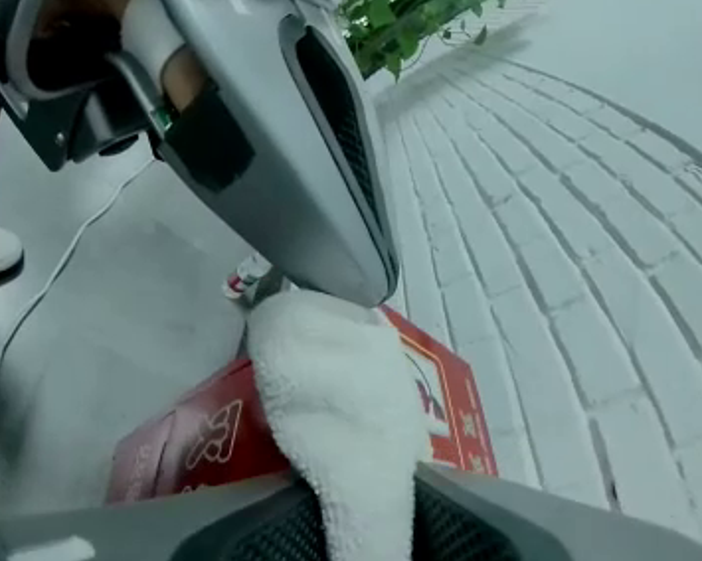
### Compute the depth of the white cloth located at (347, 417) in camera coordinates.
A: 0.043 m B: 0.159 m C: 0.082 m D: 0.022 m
C: 0.082 m

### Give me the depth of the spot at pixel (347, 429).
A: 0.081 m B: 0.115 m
A: 0.081 m

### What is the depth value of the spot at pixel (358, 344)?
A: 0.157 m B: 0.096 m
B: 0.096 m

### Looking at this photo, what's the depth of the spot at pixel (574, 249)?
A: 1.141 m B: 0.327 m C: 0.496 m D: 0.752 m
B: 0.327 m

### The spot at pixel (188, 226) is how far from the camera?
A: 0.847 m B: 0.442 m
A: 0.847 m

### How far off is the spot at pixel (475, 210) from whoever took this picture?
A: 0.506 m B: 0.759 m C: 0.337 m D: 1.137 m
A: 0.506 m

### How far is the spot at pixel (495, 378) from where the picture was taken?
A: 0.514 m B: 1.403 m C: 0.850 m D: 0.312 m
D: 0.312 m

